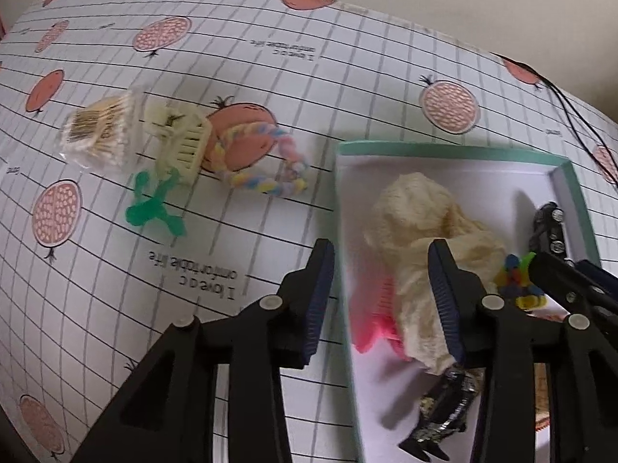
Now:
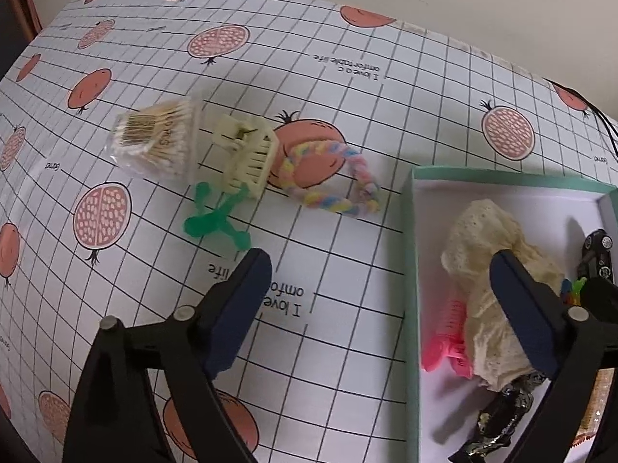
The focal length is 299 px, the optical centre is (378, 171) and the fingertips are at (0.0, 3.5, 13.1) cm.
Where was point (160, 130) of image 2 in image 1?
[102, 124]
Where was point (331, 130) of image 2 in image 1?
[263, 113]
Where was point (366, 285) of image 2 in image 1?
[297, 265]
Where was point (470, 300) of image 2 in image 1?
[395, 277]
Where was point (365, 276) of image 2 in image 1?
[296, 256]
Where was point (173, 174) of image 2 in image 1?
[114, 166]
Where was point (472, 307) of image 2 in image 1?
[397, 284]
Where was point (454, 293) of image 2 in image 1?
[383, 270]
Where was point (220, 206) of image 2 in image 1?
[156, 193]
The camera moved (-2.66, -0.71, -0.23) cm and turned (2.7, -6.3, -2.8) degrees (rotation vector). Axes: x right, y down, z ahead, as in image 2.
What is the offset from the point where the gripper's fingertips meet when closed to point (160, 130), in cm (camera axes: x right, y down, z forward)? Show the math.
Same point in image 1: (102, 124)
Lens distortion: too large to triangulate
Depth ≈ 17.1 cm
Right of the camera ≈ -15.7 cm
Down from the camera ≈ -3.0 cm
From the fingertips = (right, down, depth) - fingertips = (-15.7, -3.0, 17.1) - (0.0, 3.5, 13.1) = (-15.7, -6.5, 4.0) cm
Would closing now pinch that exact spot? no
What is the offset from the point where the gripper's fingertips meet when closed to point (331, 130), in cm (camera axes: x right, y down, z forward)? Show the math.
Same point in image 1: (263, 113)
Lens distortion: too large to triangulate
Depth ≈ 23.2 cm
Right of the camera = (x - centre x) × depth / focal length = (331 - 378) × 23.2 / 299 = -3.6 cm
Down from the camera = (y - centre y) × depth / focal length = (130 - 171) × 23.2 / 299 = -3.2 cm
From the fingertips = (right, down, depth) - fingertips = (-3.6, -3.2, 23.2) - (0.0, 3.5, 13.1) = (-3.6, -6.7, 10.1) cm
Would closing now pinch that exact spot? no
